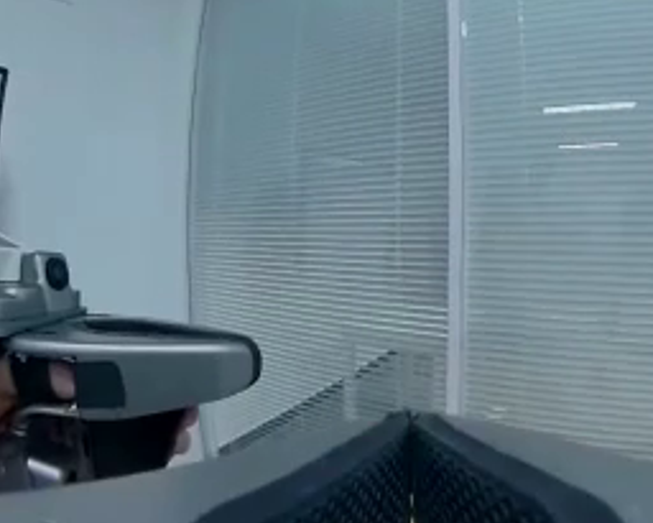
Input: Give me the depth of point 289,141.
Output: ~127.7 cm
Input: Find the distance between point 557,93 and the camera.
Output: ~75.4 cm
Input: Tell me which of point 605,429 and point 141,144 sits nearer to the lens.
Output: point 605,429
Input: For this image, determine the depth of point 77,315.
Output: ~20.0 cm
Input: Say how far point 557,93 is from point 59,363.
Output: ~99.4 cm
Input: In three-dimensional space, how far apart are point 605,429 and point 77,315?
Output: ~103.4 cm
